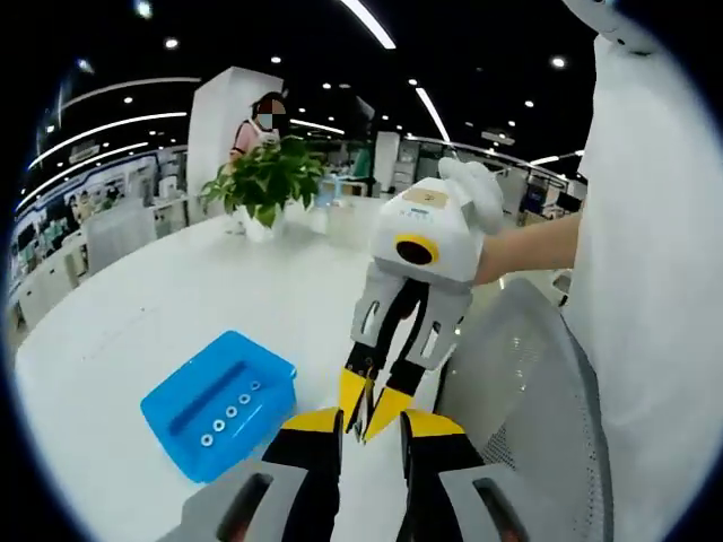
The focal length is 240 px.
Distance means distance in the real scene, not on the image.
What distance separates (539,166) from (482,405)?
603.6 centimetres

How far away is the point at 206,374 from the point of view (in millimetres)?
236

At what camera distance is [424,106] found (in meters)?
3.451

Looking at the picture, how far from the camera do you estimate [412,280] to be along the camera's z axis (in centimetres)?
18.0

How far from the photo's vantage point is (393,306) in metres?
0.178

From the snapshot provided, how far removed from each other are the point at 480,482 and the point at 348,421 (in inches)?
4.96

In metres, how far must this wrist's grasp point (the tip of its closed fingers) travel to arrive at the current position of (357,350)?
0.061

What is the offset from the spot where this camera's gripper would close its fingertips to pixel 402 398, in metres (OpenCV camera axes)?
(0.016, 0.013, 0.036)

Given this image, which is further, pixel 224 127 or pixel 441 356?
pixel 224 127

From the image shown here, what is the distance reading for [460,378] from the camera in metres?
0.304

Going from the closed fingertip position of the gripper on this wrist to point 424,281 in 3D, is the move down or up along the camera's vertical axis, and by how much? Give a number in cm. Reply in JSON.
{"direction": "up", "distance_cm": 6.7}

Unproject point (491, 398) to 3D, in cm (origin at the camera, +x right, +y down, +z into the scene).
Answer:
(14.3, 12.7, 24.4)

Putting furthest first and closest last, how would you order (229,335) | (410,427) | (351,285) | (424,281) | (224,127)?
(224,127) > (351,285) > (229,335) > (424,281) > (410,427)

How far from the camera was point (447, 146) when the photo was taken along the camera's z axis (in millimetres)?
4663

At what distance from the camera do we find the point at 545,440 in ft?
0.484

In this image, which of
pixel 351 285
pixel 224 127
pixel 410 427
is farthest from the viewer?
pixel 224 127

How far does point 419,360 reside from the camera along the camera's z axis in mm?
158

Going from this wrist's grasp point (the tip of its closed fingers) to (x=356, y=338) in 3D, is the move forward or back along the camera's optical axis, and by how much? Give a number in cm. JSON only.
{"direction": "forward", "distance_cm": 6.0}

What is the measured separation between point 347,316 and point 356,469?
26.5cm

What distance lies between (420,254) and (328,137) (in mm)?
5286

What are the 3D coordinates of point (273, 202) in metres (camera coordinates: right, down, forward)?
(-0.285, -0.258, 0.604)

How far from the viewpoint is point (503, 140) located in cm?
379.7

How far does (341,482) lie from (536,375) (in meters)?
0.232

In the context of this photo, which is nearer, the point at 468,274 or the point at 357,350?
the point at 468,274

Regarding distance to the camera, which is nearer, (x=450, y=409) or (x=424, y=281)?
(x=424, y=281)

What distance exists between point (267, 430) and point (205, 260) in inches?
22.29

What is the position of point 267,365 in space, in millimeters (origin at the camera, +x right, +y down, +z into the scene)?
(-131, 89, 263)
